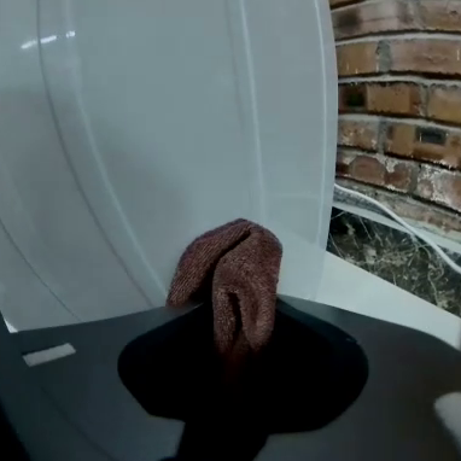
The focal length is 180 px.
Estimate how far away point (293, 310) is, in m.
0.073
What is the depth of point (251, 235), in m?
0.096
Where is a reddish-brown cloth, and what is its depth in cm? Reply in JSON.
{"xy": [231, 264], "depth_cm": 8.6}
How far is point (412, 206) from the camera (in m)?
0.237
